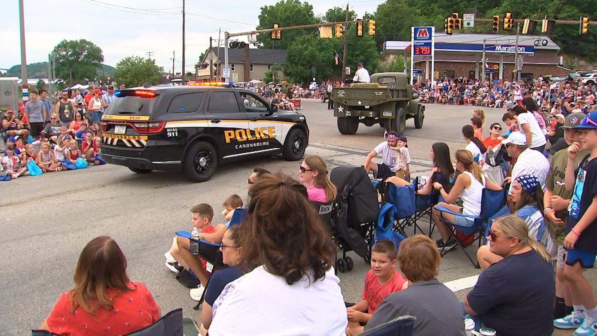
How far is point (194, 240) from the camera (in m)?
4.176
